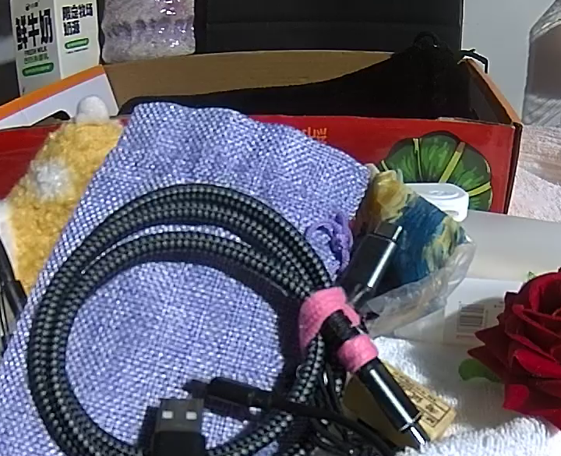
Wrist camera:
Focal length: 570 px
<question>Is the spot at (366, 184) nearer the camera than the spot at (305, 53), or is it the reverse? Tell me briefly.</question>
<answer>It's the spot at (366, 184).</answer>
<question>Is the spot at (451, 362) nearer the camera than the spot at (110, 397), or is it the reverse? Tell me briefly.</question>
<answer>It's the spot at (110, 397).</answer>
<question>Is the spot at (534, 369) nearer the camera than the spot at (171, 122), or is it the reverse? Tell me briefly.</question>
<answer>It's the spot at (534, 369).</answer>
